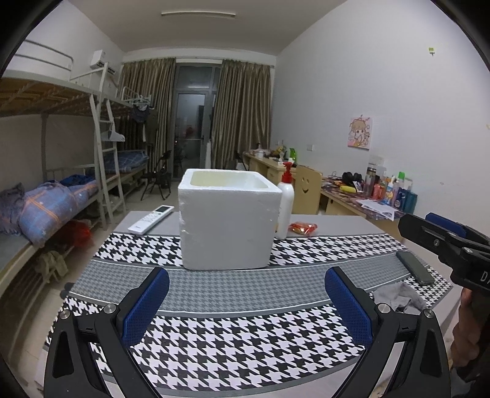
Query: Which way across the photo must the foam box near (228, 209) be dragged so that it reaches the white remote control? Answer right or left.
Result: left
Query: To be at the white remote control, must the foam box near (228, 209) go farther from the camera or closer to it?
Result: farther
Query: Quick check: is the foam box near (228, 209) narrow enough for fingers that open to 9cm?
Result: no
